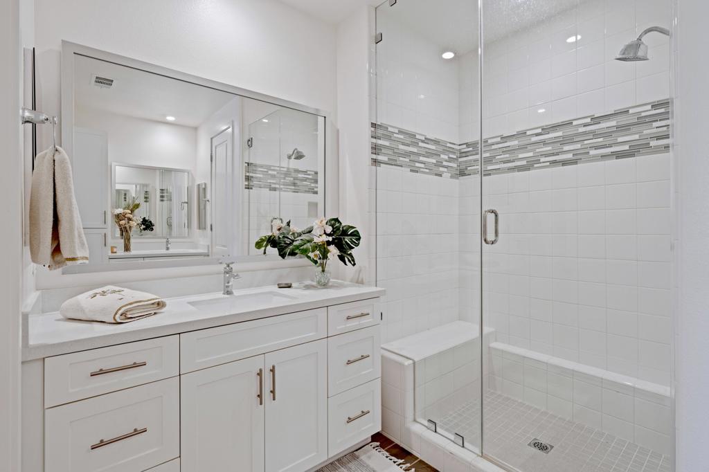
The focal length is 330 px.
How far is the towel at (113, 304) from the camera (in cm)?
142.1
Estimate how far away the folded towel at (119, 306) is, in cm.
142.1
